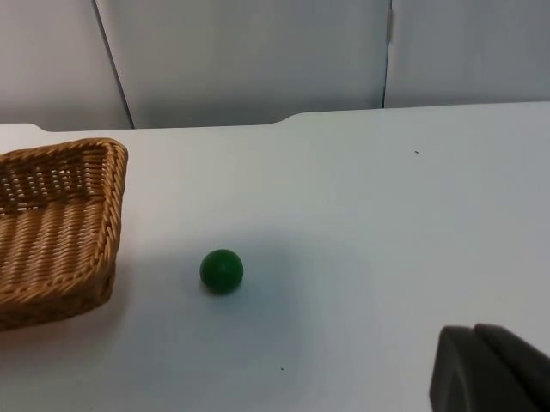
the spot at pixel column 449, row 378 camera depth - 11.0 cm
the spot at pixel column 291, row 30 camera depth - 75.9 cm
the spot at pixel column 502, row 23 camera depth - 73.9 cm
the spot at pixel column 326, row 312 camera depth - 51.3 cm
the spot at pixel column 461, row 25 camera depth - 74.4 cm
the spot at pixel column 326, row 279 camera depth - 54.5 cm
